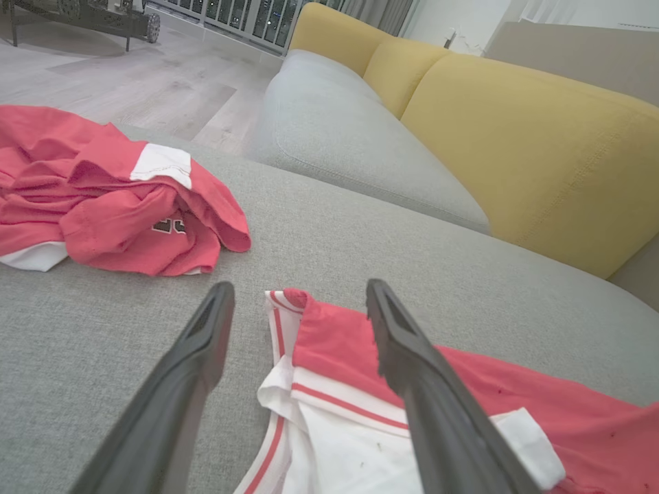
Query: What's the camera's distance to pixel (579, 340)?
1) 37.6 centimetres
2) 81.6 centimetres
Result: 1
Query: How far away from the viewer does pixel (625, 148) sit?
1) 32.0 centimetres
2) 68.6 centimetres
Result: 2
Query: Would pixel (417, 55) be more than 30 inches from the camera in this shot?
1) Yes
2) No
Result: 1
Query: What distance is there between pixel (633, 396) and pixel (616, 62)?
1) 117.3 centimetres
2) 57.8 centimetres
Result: 1
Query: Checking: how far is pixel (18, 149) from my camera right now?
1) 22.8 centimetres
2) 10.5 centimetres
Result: 1
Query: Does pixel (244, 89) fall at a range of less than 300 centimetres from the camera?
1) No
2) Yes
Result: 2
